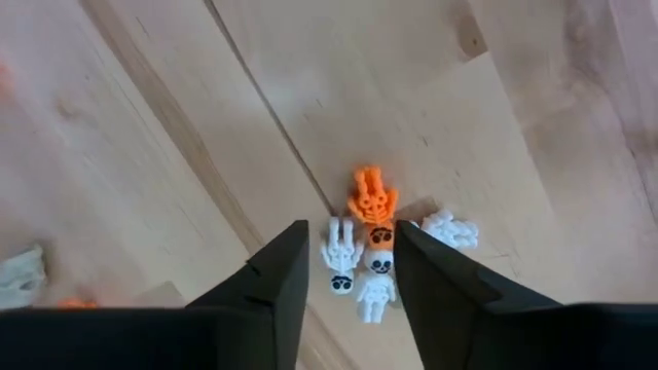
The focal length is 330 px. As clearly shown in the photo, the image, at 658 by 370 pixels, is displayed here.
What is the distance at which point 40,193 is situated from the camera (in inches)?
6.16

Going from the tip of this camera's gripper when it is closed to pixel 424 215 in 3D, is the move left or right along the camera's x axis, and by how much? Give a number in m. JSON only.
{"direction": "right", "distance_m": 0.033}

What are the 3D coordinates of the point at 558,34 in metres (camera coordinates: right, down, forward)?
(0.089, -0.058, 0.128)

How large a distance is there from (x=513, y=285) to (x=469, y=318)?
12mm

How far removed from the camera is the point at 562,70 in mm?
131

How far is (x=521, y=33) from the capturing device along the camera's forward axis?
0.421ft

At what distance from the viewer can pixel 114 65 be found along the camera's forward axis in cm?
13.9

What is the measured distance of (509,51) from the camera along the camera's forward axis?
130 millimetres

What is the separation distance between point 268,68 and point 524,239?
0.135 metres

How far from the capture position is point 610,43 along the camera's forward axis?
0.128 metres

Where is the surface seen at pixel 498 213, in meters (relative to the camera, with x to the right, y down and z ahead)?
(0.076, 0.013, 0.149)

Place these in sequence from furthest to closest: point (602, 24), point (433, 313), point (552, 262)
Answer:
point (552, 262), point (602, 24), point (433, 313)

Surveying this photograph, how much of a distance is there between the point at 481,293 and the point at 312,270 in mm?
106

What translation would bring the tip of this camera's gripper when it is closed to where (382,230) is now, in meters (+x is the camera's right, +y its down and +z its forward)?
(0.013, 0.001, 0.033)

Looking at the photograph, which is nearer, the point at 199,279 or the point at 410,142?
the point at 410,142

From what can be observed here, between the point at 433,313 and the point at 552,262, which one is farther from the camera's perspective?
the point at 552,262

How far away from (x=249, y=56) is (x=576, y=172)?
145 millimetres

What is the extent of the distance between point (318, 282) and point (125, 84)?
0.401 feet

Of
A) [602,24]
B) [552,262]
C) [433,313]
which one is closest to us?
[433,313]

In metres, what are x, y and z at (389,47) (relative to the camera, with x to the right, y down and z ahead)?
(0.024, -0.054, 0.132)

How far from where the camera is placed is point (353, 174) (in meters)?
0.147

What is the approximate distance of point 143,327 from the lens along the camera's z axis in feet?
0.113

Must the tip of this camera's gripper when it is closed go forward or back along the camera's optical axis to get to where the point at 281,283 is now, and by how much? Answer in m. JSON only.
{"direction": "back", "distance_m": 0.042}

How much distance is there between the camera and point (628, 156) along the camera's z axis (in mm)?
139

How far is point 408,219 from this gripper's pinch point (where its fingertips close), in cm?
5.0
